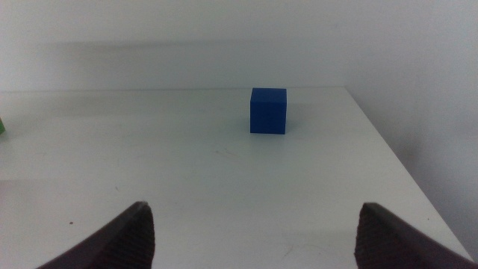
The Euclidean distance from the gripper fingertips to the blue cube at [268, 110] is 35.7 centimetres.
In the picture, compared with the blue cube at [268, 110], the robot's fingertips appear lower.
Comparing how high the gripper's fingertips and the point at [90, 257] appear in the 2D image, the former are higher.
